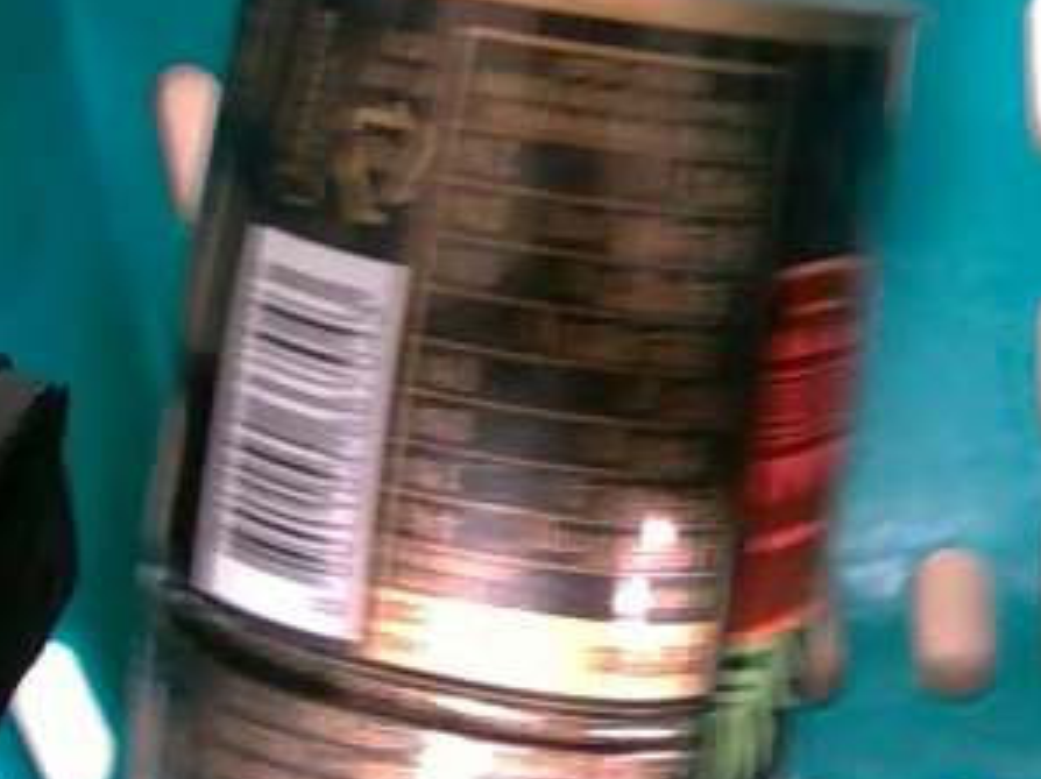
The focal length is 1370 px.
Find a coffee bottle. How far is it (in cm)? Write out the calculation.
Location: (504, 382)
Edges: (156, 483), (810, 595)
Apparent size = √((810 − 156)² + (595 − 483)²) = 664 px
Physical size ≈ 5.4 cm
Distance = focal length × physical size / apparent size = 1370 × 5.4 / 664 = 11.1 cm
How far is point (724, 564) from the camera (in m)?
0.107
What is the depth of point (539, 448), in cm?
10.2
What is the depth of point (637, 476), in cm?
10.3
